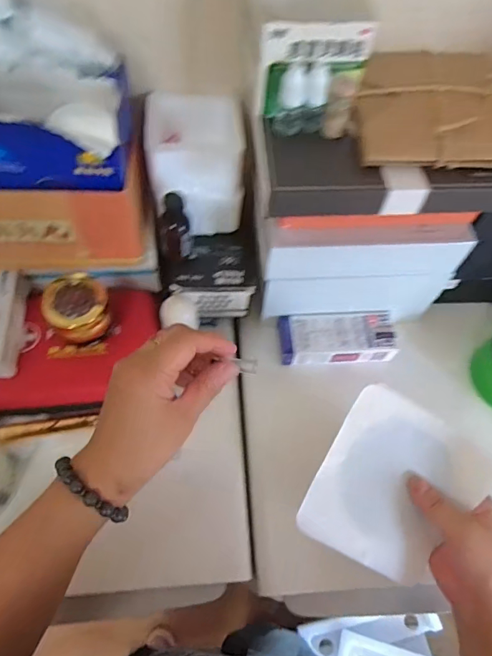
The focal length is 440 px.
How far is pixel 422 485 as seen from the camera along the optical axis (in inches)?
15.10

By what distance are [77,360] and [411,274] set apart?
0.370 m

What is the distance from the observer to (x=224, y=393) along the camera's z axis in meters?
0.506

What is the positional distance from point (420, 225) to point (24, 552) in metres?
0.434

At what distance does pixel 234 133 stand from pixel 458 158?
216 mm

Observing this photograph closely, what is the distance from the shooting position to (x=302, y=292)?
0.508 meters

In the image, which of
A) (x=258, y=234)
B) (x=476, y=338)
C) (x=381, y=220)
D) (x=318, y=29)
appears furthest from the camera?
(x=476, y=338)

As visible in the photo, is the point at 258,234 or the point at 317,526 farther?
the point at 258,234

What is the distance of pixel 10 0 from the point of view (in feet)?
1.081

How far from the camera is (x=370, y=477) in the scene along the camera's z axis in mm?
383

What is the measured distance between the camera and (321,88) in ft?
1.180

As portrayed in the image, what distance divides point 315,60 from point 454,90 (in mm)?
137

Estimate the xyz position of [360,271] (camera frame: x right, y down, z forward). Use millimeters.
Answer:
(119, -57, 465)

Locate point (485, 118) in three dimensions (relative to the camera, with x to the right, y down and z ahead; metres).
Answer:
(0.202, -0.175, 0.385)

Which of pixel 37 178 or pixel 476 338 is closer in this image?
pixel 37 178

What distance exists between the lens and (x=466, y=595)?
35.6 cm

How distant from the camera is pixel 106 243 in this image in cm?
43.4

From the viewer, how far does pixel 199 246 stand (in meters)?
0.485

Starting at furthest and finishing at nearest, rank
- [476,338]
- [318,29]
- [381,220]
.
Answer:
[476,338] > [381,220] > [318,29]

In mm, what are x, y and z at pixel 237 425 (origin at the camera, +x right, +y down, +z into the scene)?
(-10, 113, 495)

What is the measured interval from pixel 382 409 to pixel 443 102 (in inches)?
10.55

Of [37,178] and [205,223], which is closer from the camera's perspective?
[37,178]

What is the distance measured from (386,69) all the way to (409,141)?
0.089m
